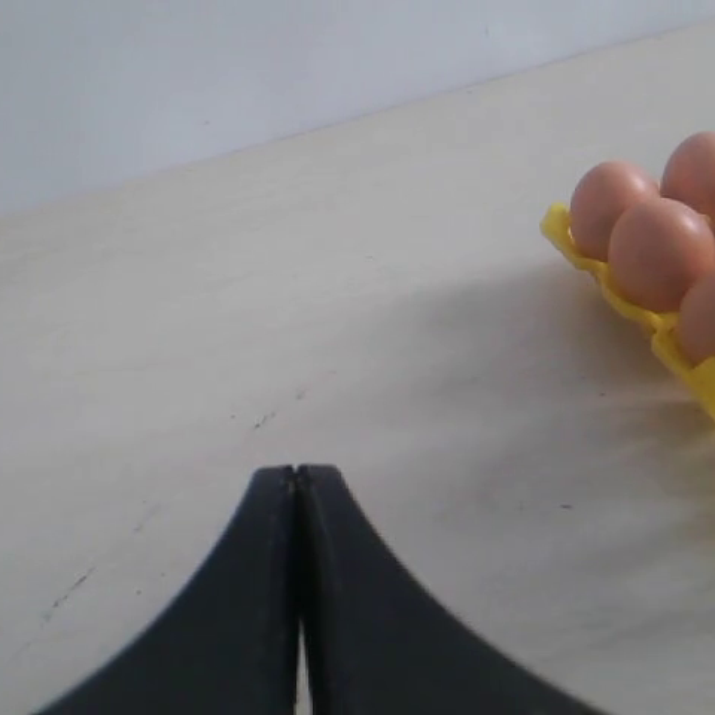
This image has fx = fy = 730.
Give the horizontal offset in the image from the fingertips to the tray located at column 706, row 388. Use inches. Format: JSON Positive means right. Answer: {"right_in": 6.0}
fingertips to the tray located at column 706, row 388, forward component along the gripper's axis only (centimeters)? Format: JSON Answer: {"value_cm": 14.7}
